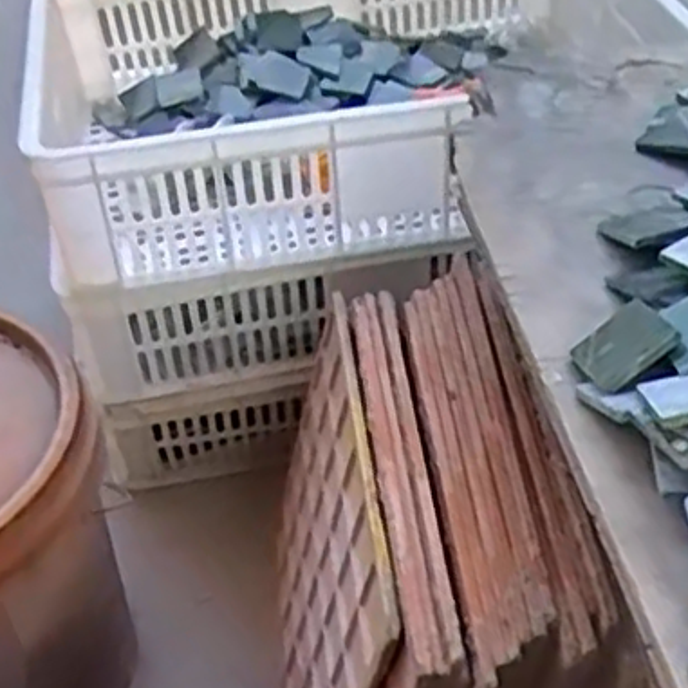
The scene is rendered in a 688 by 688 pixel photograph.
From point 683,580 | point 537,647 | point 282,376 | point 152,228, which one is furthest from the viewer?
point 282,376

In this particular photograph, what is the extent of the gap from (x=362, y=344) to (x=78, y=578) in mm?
267

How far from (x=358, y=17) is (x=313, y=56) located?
0.098m

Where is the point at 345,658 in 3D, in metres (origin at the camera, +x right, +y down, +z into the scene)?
(0.001, 0.220, 0.740)

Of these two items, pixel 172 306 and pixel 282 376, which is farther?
pixel 282 376

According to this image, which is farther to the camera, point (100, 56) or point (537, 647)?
point (100, 56)

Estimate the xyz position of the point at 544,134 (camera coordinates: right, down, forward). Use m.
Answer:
(0.134, -0.140, 0.710)

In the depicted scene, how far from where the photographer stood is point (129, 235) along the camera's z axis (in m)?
0.829

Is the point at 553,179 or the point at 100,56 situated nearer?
the point at 553,179

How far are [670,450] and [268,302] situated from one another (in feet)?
1.583

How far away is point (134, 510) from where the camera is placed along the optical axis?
104.5 centimetres

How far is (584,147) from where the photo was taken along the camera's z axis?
70.3cm

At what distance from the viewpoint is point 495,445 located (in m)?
0.697

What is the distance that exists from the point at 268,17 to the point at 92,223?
292 millimetres

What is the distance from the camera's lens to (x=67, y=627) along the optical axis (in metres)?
0.787

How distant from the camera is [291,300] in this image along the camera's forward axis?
0.914m

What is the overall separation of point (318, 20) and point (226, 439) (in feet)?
1.314

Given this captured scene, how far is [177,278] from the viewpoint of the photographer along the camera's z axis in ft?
2.781

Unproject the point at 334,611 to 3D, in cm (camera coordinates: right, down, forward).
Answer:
(-0.7, 20.0, 78.9)

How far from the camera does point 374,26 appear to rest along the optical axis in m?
1.015

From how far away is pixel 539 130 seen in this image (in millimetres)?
712

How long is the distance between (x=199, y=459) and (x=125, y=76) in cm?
36.6

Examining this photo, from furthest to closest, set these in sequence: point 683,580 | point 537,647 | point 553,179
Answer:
point 553,179
point 537,647
point 683,580
